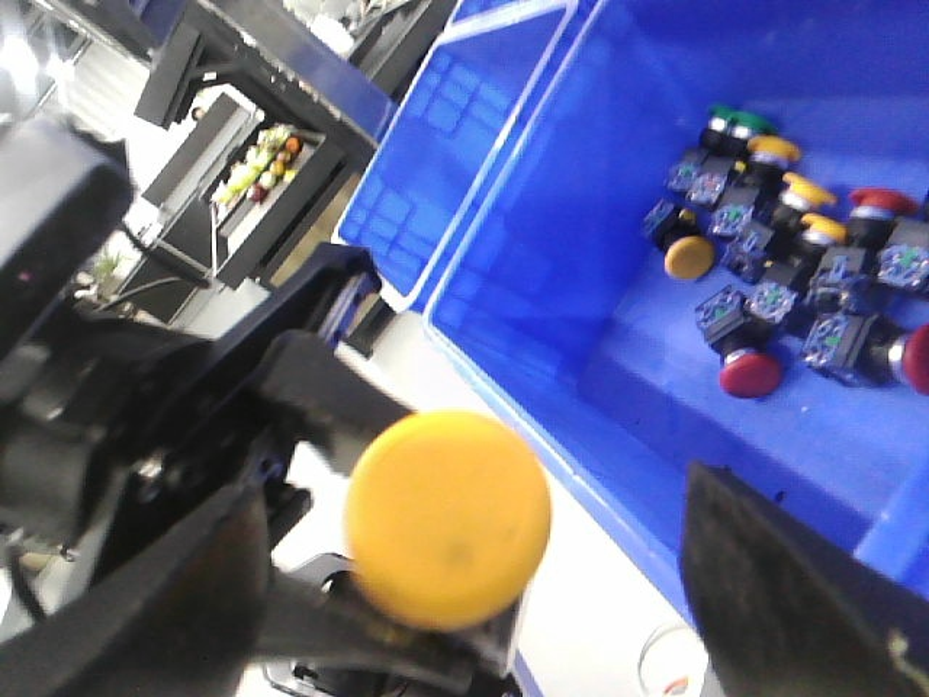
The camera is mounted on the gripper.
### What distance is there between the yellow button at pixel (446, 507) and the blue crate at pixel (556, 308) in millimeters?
505 mm.

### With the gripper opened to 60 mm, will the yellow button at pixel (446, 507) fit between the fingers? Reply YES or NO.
YES.

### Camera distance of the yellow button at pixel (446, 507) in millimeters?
128 mm.

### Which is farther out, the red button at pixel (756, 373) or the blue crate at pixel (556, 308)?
The blue crate.

